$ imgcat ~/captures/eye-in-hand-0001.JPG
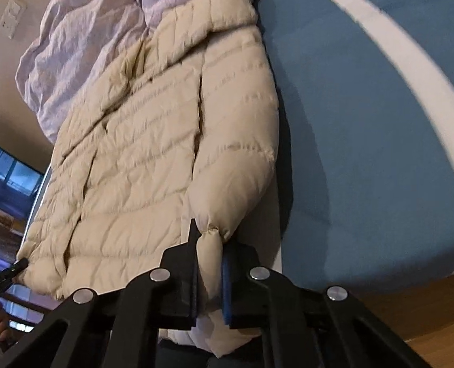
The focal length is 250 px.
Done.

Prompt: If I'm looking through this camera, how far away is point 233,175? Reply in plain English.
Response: Approximately 118 millimeters.

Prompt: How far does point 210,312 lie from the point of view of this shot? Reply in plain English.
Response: About 92 millimeters from the camera.

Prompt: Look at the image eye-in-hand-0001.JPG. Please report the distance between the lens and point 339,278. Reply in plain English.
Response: 105 millimeters or so.

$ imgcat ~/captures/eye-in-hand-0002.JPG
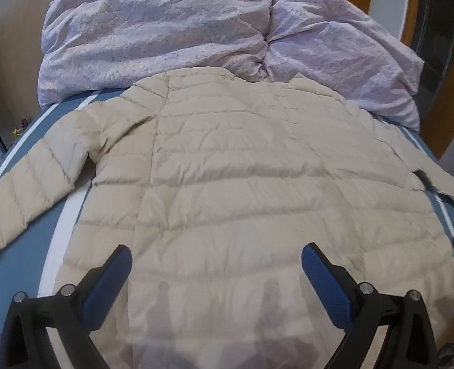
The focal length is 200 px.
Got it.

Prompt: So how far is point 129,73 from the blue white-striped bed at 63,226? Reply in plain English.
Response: Roughly 370 millimeters in a straight line.

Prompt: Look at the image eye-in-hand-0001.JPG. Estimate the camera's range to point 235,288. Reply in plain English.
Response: The camera is 77 millimeters from point 235,288.

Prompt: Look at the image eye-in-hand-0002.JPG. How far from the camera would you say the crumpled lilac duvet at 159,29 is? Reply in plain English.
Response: Looks like 346 millimeters.

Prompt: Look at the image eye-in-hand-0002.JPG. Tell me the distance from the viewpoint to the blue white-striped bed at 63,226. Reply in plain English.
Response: Maybe 174 millimeters.

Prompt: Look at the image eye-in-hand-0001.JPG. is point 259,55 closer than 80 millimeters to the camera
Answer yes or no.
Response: no

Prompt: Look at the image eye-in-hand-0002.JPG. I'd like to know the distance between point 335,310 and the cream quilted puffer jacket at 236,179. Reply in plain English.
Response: About 157 millimeters.

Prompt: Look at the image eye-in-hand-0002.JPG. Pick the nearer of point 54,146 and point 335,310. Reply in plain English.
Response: Closer: point 335,310

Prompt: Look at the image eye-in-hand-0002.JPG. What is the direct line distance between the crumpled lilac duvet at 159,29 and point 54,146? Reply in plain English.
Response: It comes to 333 millimeters.

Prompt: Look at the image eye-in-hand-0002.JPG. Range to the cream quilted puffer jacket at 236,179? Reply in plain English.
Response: It's roughly 207 millimeters from the lens.

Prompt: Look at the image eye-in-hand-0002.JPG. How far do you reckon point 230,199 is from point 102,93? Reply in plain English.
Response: Looks like 436 millimeters.

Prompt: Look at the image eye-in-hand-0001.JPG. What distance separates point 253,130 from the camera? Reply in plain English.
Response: It's about 139 millimeters away.

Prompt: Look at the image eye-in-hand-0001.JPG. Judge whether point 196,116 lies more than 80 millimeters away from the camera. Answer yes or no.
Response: yes

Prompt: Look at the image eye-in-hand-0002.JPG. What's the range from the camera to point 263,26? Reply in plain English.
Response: Maybe 395 millimeters.

